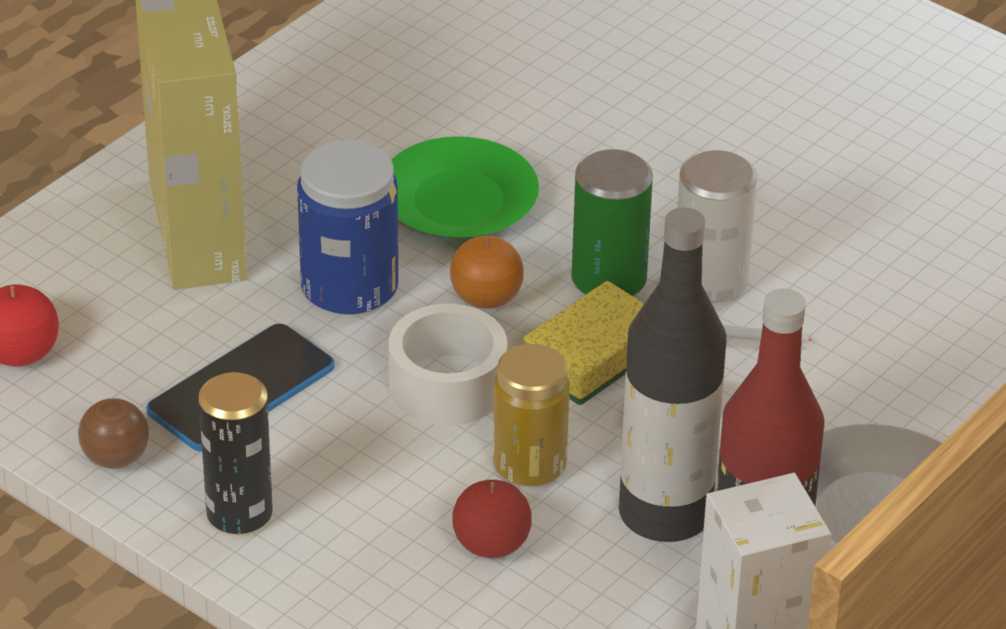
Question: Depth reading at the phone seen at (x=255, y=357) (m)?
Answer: Roughly 2.67 m.

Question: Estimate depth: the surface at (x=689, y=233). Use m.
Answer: Roughly 2.34 m.

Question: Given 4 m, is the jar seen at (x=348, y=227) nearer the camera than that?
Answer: Yes.

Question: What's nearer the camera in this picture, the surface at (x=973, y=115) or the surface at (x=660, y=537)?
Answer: The surface at (x=660, y=537).

